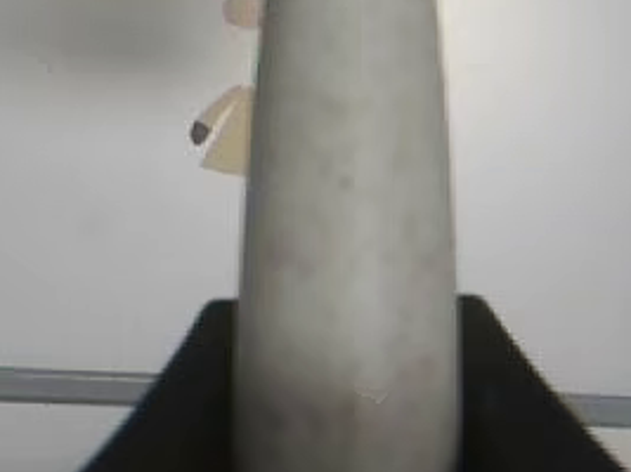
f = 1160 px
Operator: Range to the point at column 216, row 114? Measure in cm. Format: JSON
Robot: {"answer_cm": 31.8}
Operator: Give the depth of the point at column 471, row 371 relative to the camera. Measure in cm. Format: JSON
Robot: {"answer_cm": 10.0}
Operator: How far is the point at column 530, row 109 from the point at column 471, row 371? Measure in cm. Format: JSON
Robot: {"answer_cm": 23.5}
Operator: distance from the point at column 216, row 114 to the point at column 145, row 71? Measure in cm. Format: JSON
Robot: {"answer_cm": 2.2}
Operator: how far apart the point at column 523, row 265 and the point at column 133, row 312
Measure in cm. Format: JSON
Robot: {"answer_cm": 10.8}
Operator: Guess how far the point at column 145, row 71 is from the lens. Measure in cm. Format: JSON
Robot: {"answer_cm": 31.7}
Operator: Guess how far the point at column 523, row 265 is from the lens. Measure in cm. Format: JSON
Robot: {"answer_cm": 32.4}
